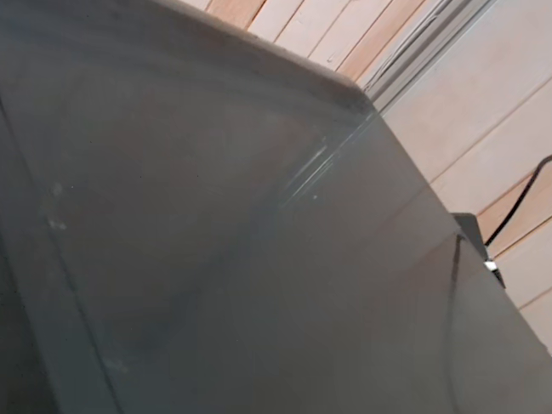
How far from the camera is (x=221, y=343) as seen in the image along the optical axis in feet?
0.32

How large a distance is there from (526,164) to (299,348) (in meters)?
0.71

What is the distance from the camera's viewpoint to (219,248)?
0.12 m

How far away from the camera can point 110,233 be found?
9.7 cm

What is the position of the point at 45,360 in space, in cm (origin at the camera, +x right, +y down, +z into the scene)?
(-3.1, 1.9, 7.1)

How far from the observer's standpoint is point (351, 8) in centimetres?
71.2

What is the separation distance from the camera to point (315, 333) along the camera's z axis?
0.403ft

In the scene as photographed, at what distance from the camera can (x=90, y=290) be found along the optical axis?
3.34 inches

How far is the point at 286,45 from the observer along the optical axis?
688 millimetres

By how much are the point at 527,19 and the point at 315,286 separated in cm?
72.5

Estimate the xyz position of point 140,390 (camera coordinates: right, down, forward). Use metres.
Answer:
(-0.020, 0.025, 0.078)

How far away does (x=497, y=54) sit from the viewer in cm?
78.6

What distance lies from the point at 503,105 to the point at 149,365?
76.4cm

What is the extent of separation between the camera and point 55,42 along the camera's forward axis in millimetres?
123

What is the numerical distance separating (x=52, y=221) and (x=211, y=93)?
0.08 m

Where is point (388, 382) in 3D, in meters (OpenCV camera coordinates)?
(0.024, 0.038, 0.130)
